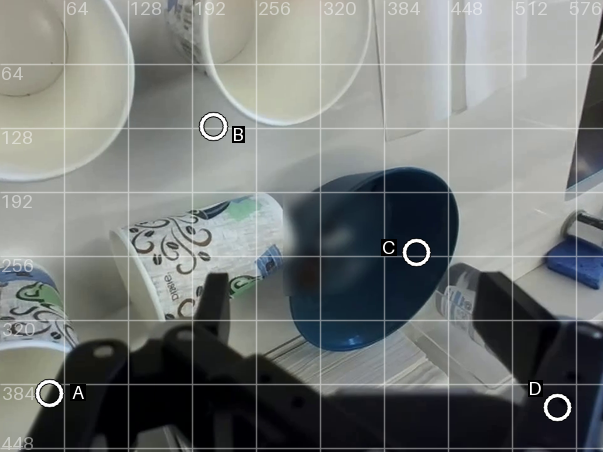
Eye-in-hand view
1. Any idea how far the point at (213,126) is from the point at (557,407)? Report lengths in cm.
The direct distance between the point at (213,126) and the point at (557,407) works out to 29.3 cm.
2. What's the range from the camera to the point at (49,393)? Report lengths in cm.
The depth at the point at (49,393) is 9.1 cm.
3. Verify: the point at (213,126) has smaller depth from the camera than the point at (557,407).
no
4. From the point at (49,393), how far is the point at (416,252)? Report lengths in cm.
The 3D distance between the point at (49,393) and the point at (416,252) comes to 40.1 cm.
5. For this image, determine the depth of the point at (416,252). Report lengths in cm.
Along the camera's viewing axis, the point at (416,252) is 45.8 cm out.
